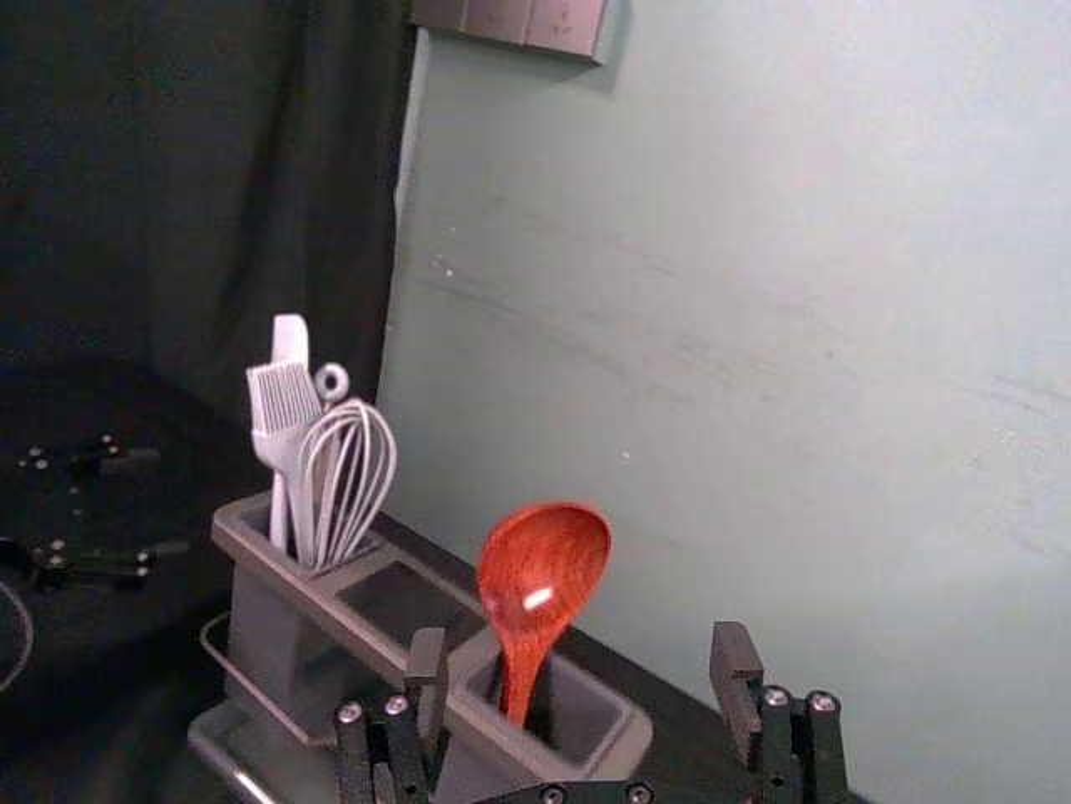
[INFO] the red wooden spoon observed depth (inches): 12
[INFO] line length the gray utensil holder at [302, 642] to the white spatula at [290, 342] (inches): 6
